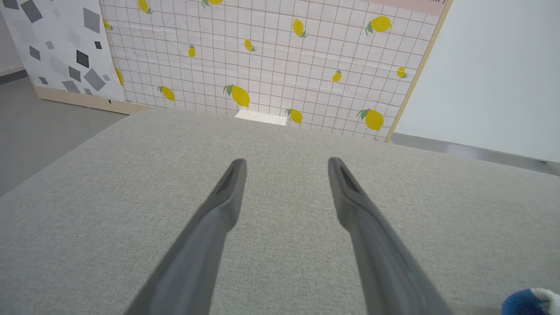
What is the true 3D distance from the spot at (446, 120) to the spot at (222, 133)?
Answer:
1169 millimetres
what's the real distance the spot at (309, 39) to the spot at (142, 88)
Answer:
774 millimetres
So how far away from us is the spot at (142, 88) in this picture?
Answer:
980 millimetres
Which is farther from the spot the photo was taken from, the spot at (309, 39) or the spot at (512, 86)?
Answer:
the spot at (512, 86)
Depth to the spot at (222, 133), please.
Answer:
394 millimetres
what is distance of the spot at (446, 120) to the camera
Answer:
1056 millimetres
